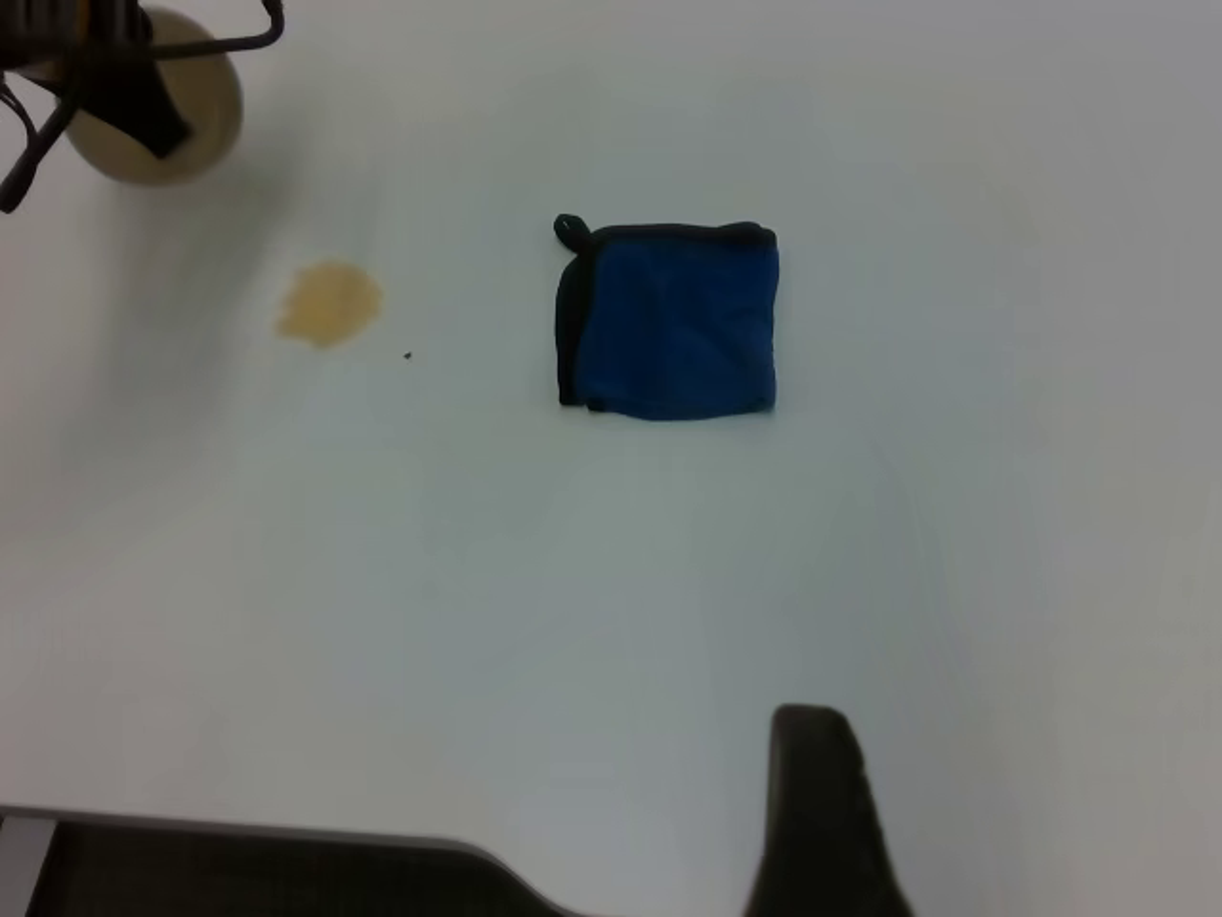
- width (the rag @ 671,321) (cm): 10.8
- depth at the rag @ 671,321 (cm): 57.7
